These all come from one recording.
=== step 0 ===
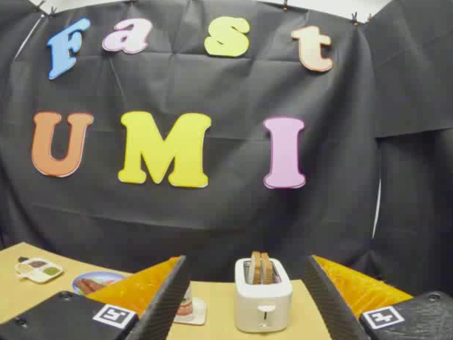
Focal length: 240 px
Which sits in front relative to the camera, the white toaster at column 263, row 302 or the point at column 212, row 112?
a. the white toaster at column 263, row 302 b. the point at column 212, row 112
a
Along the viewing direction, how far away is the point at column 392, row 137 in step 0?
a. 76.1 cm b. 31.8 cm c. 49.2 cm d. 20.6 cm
a
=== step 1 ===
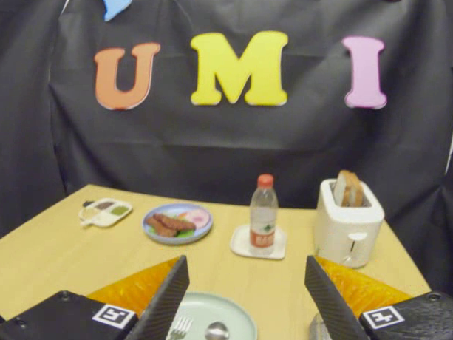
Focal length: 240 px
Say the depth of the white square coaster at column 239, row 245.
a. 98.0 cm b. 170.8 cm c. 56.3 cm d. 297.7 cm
c
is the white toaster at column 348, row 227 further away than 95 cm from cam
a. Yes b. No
b
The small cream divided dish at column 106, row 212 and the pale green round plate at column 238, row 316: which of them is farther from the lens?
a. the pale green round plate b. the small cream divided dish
b
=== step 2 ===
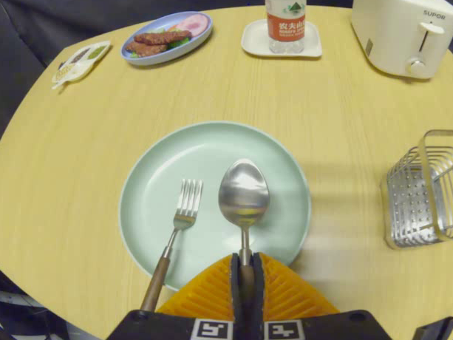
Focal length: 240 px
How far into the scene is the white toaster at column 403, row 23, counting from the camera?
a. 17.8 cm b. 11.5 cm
a
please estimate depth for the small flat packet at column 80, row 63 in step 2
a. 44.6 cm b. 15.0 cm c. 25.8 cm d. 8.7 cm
a
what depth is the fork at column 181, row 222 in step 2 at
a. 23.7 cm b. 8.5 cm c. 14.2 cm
a
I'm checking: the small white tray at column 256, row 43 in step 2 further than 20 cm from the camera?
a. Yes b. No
a
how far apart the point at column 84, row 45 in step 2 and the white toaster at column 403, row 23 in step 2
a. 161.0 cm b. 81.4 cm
b
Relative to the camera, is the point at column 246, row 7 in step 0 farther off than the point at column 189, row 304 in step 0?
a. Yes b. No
a
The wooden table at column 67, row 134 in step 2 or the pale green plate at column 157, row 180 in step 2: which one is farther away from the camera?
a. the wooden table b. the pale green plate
a
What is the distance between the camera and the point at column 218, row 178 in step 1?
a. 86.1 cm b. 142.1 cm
a
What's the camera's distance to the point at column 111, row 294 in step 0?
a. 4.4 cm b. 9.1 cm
b
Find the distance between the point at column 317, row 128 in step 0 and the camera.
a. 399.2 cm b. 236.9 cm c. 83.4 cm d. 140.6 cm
c
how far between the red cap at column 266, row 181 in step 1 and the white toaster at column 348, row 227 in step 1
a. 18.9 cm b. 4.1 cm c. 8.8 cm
a
